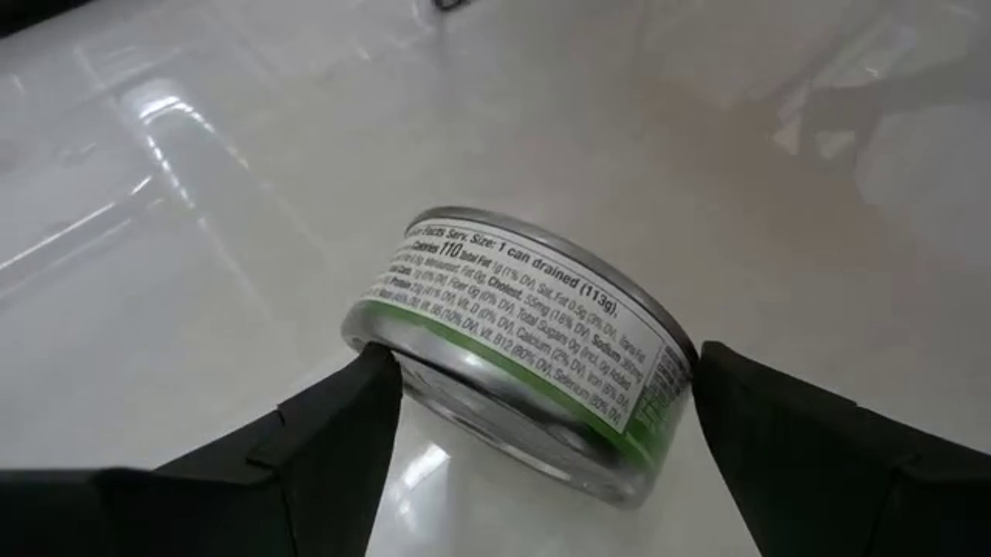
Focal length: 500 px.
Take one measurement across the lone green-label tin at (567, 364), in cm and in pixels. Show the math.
Actual size ≈ 6.7 cm
Endpoints: (390, 262), (676, 427)
Size in the image = √((676 - 390)² + (427 - 262)²) = 330 px
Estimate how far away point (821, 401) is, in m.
0.075
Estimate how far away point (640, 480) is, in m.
0.094
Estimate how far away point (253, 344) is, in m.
0.189
